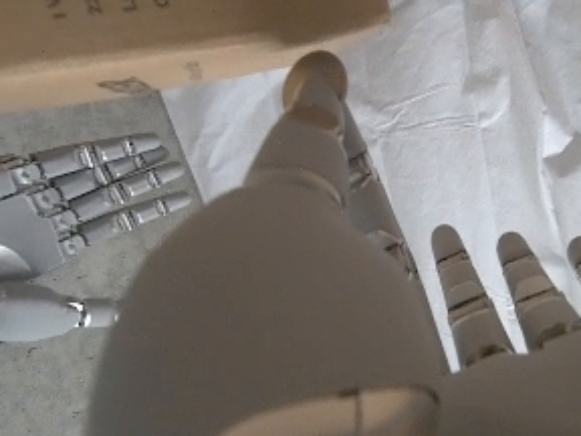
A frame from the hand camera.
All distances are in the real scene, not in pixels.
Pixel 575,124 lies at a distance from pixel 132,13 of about 66.1 cm.
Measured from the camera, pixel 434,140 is 74.2 cm away.
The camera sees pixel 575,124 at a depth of 60.0 cm.
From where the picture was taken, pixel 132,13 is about 14.1 cm away.
